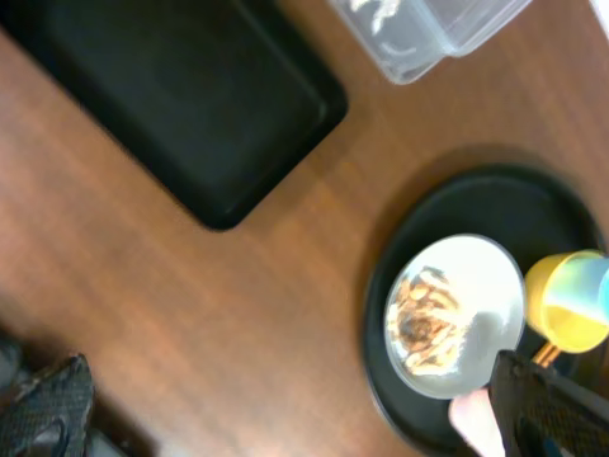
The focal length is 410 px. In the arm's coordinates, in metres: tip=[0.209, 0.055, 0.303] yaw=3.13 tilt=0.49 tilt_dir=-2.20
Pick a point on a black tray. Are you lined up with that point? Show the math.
Black tray: at (197, 76)
Where the gripper would land: (199, 243)
Gap right in the picture ≈ -0.002 m
Gap up in the picture ≈ 0.156 m
Picture right, in the arm's axes = (cos(yaw), sin(yaw)) = (cos(3.13), sin(3.13)) = (-1.000, 0.012)
Picture up, in the arm's axes = (-sin(yaw), cos(yaw)) = (-0.012, -1.000)
Move = gap right × picture right + gap up × picture up = -0.002 × (-1.000, 0.012) + 0.156 × (-0.012, -1.000) = (0.000, -0.156) m
New position = tip + move = (0.209, 0.055) + (0.000, -0.156) = (0.209, -0.101) m
Length of the move = √(0.000² + (-0.156)²) = 0.156 m
Lined up (within 0.02 m)? 0.156 ≥ 0.02, so no
